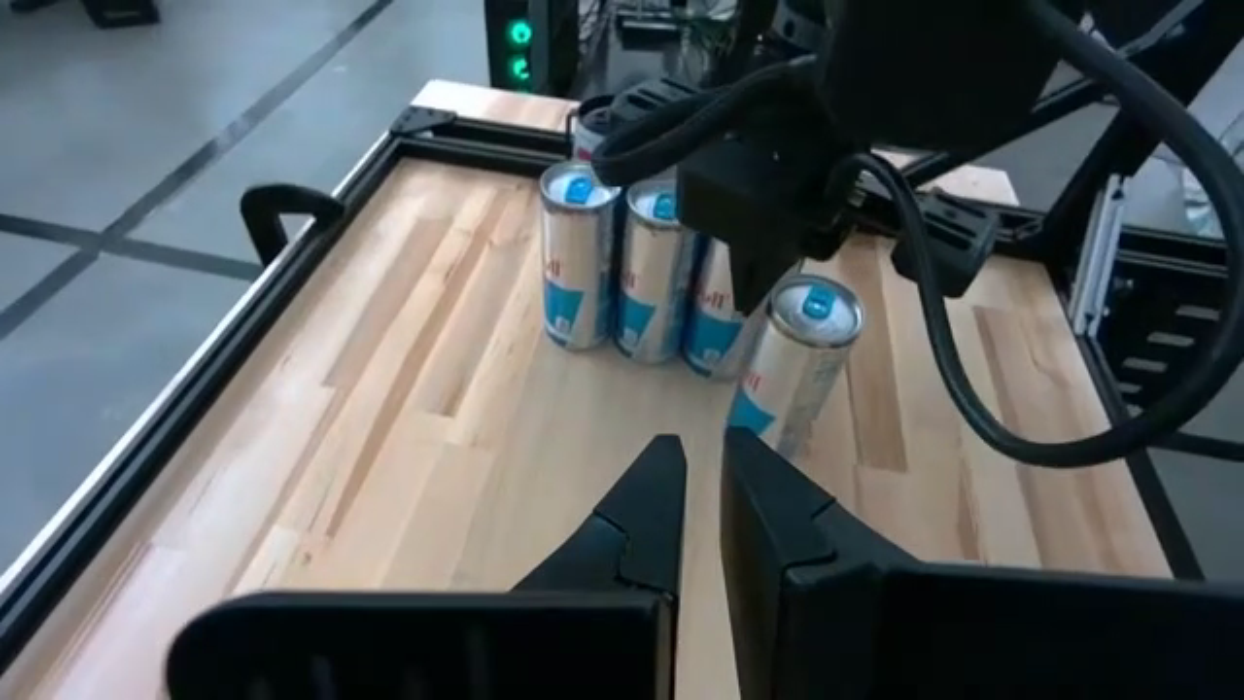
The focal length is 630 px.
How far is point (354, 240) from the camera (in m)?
0.62
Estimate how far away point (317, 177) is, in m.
2.15
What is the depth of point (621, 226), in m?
0.42
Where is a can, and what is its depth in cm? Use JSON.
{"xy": [795, 354], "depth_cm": 34.0}
